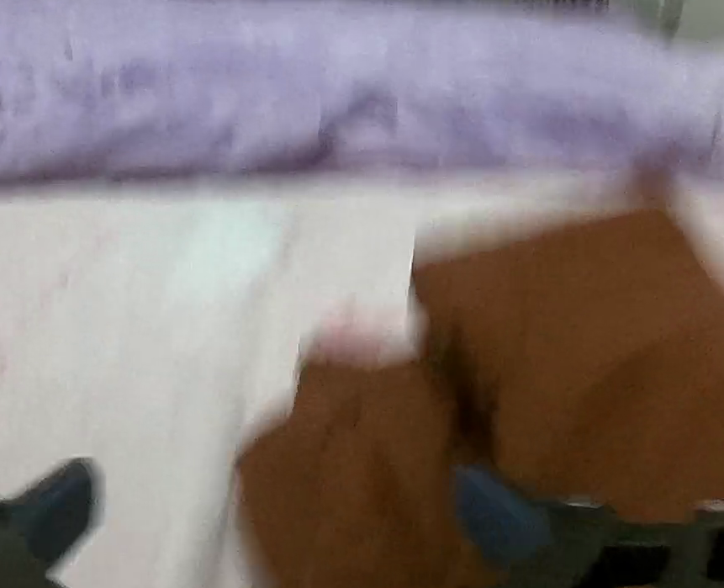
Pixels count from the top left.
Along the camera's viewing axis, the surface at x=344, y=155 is 0.619 m out.
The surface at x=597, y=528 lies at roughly 0.089 m from the camera.
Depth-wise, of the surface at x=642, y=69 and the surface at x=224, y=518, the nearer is the surface at x=224, y=518.
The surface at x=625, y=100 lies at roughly 0.688 m from the camera.
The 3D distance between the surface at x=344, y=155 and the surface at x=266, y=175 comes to 0.080 m.
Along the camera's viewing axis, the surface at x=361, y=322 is 0.426 m out.
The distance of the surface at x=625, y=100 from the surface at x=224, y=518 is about 0.653 m.
